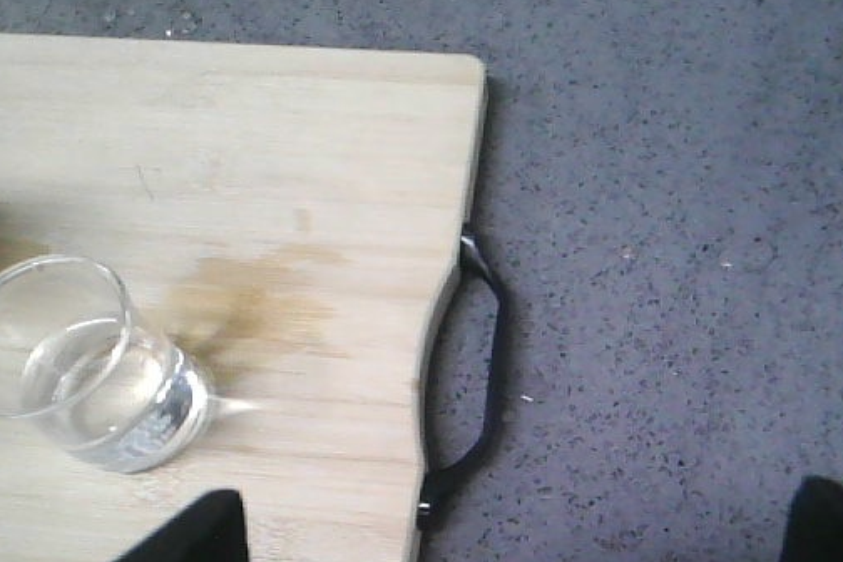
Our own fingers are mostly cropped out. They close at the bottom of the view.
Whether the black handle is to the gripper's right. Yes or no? no
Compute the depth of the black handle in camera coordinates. approximately 26.5 centimetres
